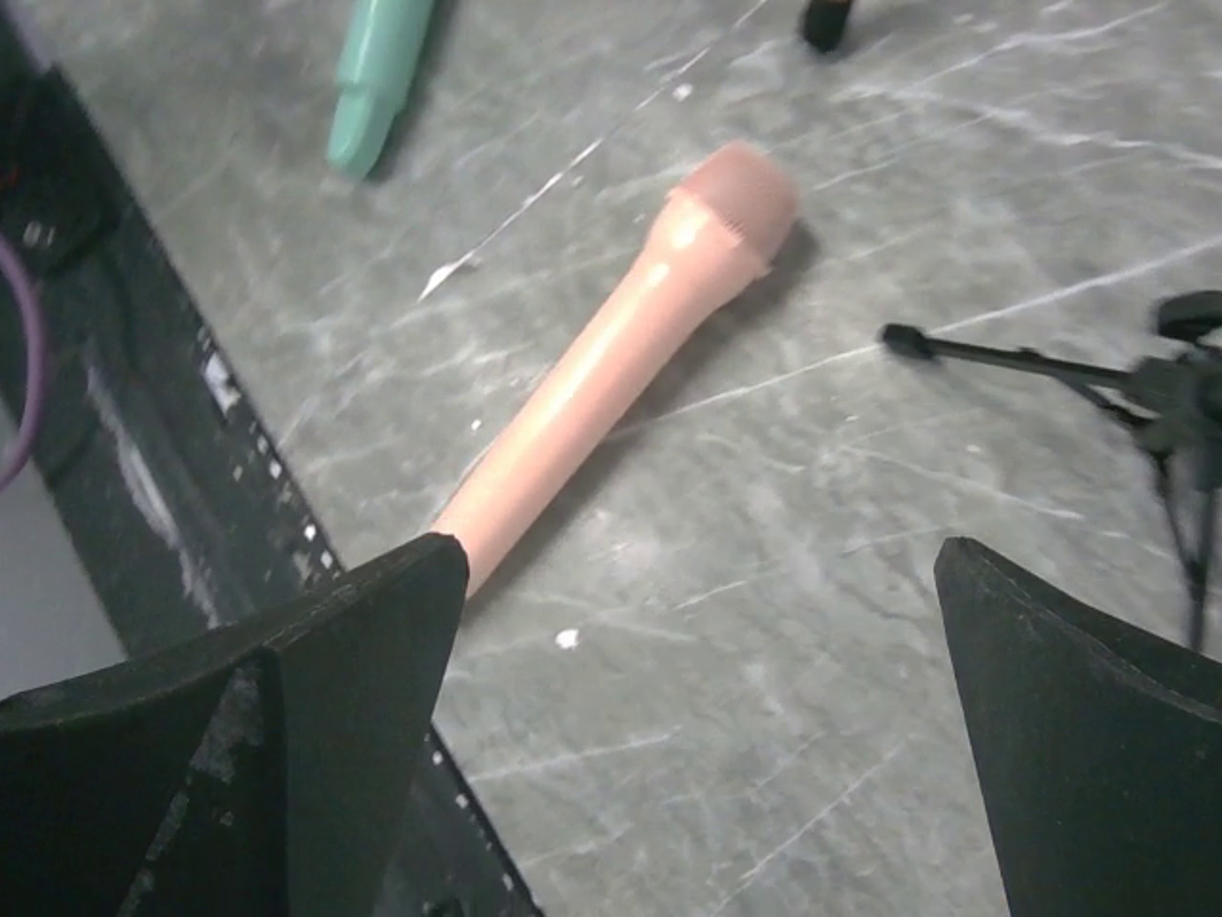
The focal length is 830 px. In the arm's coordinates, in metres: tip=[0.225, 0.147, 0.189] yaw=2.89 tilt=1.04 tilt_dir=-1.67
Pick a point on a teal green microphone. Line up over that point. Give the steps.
Teal green microphone: at (363, 104)
Where the gripper would land: (830, 571)
Error right in the image ≈ -0.209 m
Error up in the image ≈ 0.214 m
Image right, in the arm's axes = (cos(yaw), sin(yaw)) = (cos(2.89), sin(2.89)) = (-0.969, 0.249)
Image up, in the arm's axes = (-sin(yaw), cos(yaw)) = (-0.249, -0.969)
Move = error right × image right + error up × image up = -0.209 × (-0.969, 0.249) + 0.214 × (-0.249, -0.969) = (0.149, -0.259) m
New position = tip + move = (0.225, 0.147) + (0.149, -0.259) = (0.374, -0.112) m
Length of the move = √(0.149² + (-0.259)²) = 0.299 m
Lined up before moving (within 0.02 m)? 0.299 ≥ 0.02, so no
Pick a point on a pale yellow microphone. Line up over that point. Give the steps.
Pale yellow microphone: at (724, 224)
Where the gripper would land: (830, 571)
Error right in the image ≈ -0.031 m
Error up in the image ≈ 0.127 m
Image right, in the arm's axes = (cos(yaw), sin(yaw)) = (cos(2.89), sin(2.89)) = (-0.969, 0.249)
Image up, in the arm's axes = (-sin(yaw), cos(yaw)) = (-0.249, -0.969)
Move = error right × image right + error up × image up = -0.031 × (-0.969, 0.249) + 0.127 × (-0.249, -0.969) = (-0.002, -0.131) m
New position = tip + move = (0.225, 0.147) + (-0.002, -0.131) = (0.223, 0.016) m
Length of the move = √((-0.002)² + (-0.131)²) = 0.131 m
Lined up before moving (within 0.02 m)? 0.131 ≥ 0.02, so no
